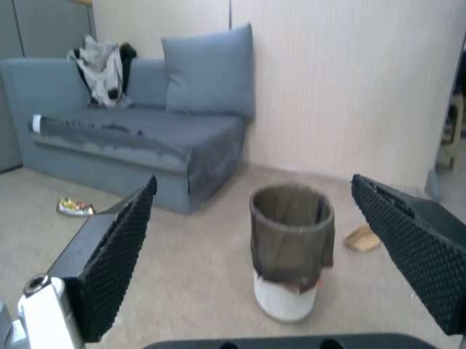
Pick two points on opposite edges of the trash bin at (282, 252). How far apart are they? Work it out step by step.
True span ≈ 22.9 cm
Edges: (251, 253), (332, 251)
Apparent span = √((332 − 251)² + (253 − 251)²) = 81 px
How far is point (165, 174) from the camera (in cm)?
121.5
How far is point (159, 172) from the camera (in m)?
1.221
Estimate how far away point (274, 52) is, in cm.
163.0
